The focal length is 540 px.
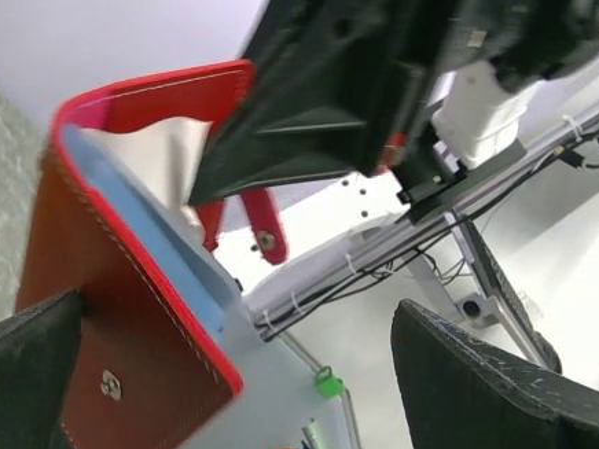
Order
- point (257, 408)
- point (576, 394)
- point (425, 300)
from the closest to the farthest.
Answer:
point (576, 394) → point (257, 408) → point (425, 300)

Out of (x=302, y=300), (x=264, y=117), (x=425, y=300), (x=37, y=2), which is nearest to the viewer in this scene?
(x=264, y=117)

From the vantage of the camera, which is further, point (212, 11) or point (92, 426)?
point (212, 11)

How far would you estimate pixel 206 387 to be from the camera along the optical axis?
0.373 ft

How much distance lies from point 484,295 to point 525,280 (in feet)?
1.373

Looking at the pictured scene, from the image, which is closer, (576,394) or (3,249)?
(576,394)

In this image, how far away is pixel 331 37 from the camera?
188 mm

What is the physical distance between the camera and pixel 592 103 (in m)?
0.761

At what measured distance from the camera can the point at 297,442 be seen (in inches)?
29.51

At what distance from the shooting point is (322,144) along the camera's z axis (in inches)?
8.92

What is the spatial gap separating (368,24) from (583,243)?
952 mm

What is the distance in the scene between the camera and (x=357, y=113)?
21.9 cm

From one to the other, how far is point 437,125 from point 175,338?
438 millimetres

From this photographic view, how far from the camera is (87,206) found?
0.119m

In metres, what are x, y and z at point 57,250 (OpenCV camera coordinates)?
(-0.062, 0.007, 0.132)

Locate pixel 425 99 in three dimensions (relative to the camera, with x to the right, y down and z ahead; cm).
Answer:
(4.9, -4.9, 21.8)

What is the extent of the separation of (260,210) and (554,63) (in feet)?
0.625

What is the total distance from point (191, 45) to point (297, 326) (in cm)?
55.2

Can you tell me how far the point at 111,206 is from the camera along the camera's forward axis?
12.2 centimetres

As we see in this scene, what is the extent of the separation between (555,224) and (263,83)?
0.912m

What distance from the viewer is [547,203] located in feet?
3.137

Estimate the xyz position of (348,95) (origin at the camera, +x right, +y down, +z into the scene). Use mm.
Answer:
(19, -51, 217)
